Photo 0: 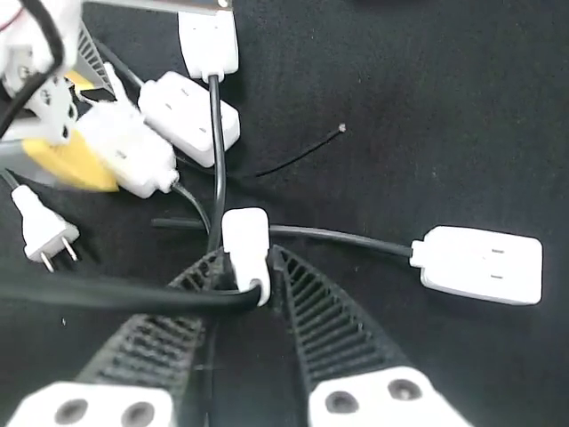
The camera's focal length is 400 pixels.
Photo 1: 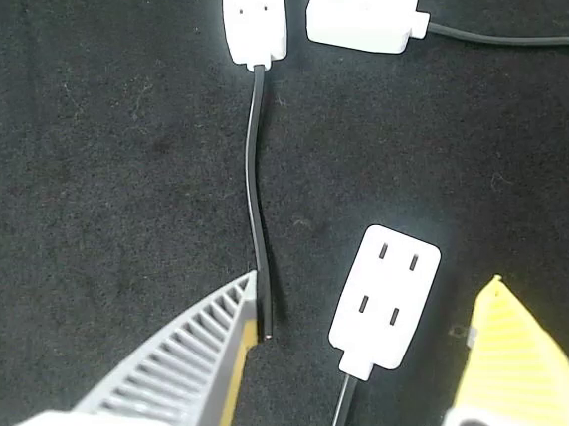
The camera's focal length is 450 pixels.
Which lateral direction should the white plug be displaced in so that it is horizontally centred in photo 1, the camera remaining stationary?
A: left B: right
A
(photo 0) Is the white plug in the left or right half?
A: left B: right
B
